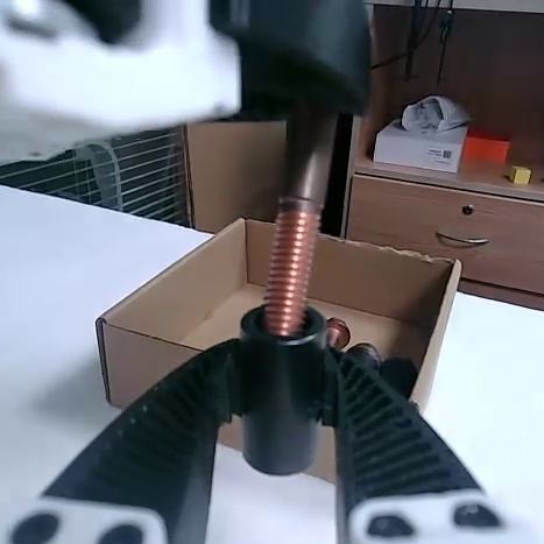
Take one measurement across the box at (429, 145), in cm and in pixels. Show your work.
True size: about 17.7 cm
Endpoints: (377, 139), (461, 149)
Size in the image = sqrt((461 - 377)^2 + (149 - 139)^2) = 85 px
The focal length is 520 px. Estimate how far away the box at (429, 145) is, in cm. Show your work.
Depth = focal length * true size / size in the image = 520 * 17.7 / 85 = 108.3 cm
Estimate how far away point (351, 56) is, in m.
0.115
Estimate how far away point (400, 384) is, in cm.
26.4
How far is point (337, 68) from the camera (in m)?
0.112
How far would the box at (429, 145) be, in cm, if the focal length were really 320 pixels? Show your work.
Depth = focal length * true size / size in the image = 320 * 17.7 / 85 = 66.6 cm
